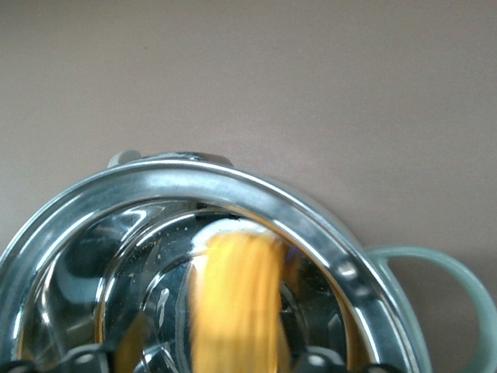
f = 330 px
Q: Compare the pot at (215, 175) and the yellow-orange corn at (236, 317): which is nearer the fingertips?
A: yellow-orange corn
